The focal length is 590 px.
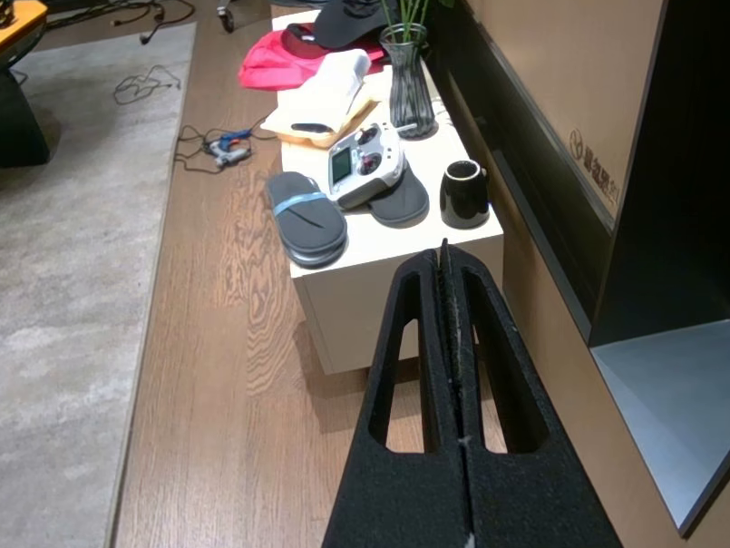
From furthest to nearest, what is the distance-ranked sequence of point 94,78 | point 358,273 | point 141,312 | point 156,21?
1. point 156,21
2. point 94,78
3. point 141,312
4. point 358,273

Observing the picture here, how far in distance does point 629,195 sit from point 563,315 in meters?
0.323

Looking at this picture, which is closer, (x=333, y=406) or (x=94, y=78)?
(x=333, y=406)

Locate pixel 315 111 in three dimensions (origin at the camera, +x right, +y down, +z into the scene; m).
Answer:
(-0.109, -0.351, 1.271)

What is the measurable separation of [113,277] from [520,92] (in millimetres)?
1245

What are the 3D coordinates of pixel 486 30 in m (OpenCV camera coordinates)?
(0.230, -0.465, 1.110)

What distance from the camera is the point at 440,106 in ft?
4.310

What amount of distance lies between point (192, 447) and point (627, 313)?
0.927 metres

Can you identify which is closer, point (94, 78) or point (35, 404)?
point (35, 404)

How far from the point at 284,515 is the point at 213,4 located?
2703 mm

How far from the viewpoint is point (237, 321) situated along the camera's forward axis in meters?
1.496

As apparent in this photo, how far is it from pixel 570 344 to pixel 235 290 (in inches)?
36.92

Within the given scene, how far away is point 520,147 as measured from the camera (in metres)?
1.117

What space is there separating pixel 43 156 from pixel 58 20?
140.9 cm

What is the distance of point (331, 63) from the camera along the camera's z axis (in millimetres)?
1392

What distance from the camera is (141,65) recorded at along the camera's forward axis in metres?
2.609

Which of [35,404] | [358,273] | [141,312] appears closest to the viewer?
[358,273]

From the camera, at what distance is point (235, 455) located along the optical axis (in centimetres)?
123.3

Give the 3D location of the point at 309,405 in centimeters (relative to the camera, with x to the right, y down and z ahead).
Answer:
(-12.5, 29.1, 129.3)

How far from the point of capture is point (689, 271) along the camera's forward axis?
782 mm

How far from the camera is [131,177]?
202.0cm

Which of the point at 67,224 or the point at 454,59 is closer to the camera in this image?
the point at 454,59

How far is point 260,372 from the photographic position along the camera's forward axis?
1.374 m
